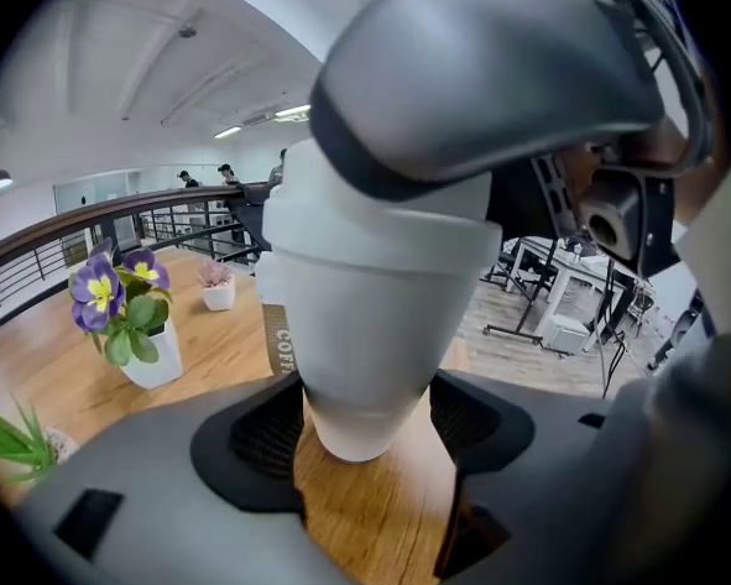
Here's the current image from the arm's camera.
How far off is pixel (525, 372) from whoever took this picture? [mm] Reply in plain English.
Approximately 1112 mm.

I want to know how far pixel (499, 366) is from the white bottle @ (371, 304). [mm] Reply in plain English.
Straight line: 1618 mm.

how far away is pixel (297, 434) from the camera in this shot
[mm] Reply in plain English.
The camera is 76 mm from pixel (297, 434).

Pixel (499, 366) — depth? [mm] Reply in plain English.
The depth is 1181 mm.

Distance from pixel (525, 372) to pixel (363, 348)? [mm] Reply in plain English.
Roughly 1727 mm in a straight line.

